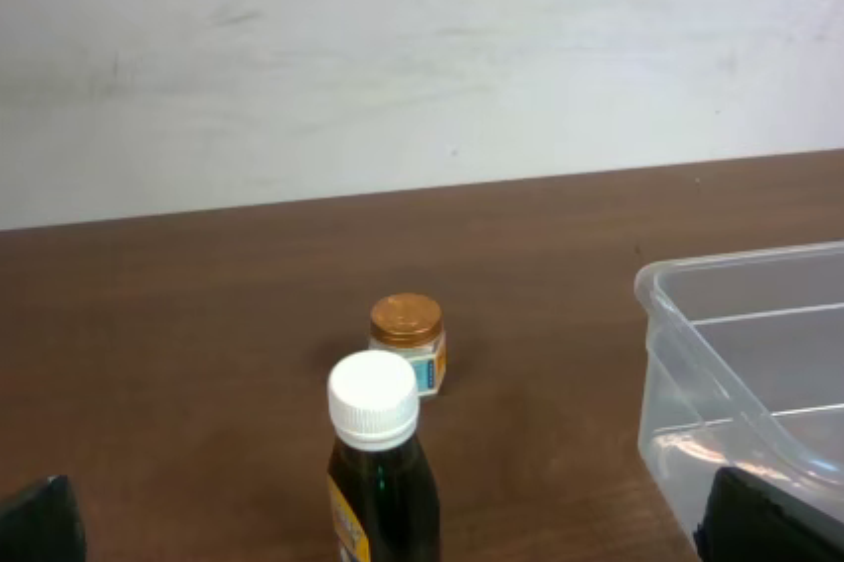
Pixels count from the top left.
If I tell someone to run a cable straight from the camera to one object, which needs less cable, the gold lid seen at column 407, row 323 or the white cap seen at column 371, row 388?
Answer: the white cap
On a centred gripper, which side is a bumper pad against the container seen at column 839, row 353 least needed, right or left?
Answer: left
